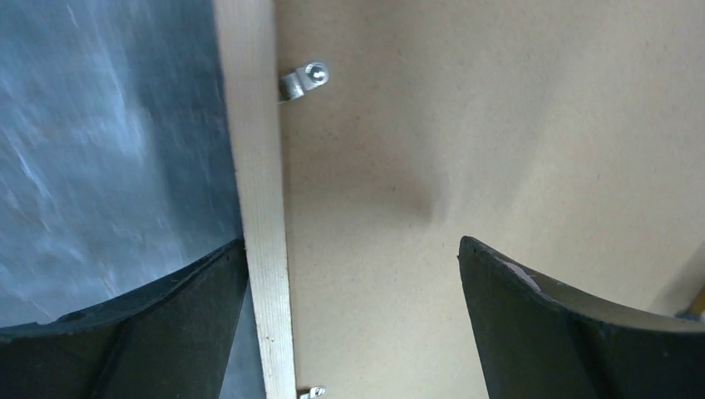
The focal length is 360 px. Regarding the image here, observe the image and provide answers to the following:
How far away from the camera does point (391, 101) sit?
0.13m

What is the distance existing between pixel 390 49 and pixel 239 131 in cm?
5.7

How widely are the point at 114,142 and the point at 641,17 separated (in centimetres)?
19.8

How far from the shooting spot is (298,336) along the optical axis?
7.14 inches

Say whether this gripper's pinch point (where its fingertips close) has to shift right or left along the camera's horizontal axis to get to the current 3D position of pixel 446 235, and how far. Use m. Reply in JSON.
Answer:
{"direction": "right", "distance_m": 0.044}

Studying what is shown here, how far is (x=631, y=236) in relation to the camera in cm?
21.3

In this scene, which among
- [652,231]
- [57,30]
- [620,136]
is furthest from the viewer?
[652,231]

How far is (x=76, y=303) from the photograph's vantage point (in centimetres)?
14.4

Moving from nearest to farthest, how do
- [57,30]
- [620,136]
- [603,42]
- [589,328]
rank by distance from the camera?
[589,328], [57,30], [603,42], [620,136]

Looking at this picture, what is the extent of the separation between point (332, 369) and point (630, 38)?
0.21 metres

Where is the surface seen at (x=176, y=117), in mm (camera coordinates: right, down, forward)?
(-60, -28, 118)

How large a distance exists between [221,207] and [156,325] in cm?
6.5

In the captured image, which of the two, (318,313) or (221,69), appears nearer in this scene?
(221,69)

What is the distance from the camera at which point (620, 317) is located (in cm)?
6.8

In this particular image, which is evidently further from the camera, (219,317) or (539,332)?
(219,317)

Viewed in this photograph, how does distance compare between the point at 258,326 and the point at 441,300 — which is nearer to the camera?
the point at 258,326

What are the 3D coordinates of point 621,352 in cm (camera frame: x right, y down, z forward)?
(4.2, 2.4, 5.7)

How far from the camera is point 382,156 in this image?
5.54 inches

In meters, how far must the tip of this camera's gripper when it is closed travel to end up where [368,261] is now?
0.02

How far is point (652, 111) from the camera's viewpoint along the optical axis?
0.542ft

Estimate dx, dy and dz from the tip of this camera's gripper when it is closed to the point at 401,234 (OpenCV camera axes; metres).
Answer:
(0.021, -0.003, 0.015)

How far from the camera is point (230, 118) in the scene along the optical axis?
11.5 cm

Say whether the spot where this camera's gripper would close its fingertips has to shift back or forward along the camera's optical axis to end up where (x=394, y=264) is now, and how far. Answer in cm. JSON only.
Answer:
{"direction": "forward", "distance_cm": 2.3}

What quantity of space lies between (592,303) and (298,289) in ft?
0.39

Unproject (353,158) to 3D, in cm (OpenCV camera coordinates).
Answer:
(-0.2, -1.6, 13.8)

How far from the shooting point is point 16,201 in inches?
4.66

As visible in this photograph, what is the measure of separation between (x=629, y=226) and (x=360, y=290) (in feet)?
0.53
